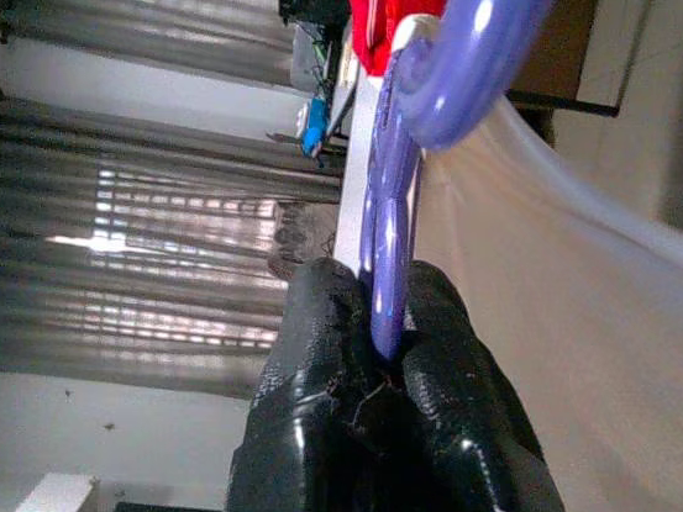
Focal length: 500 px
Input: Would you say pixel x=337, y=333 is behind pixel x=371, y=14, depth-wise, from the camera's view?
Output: nope
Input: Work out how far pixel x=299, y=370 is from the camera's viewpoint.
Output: 6.3 cm
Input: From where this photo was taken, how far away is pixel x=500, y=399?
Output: 6.3 cm
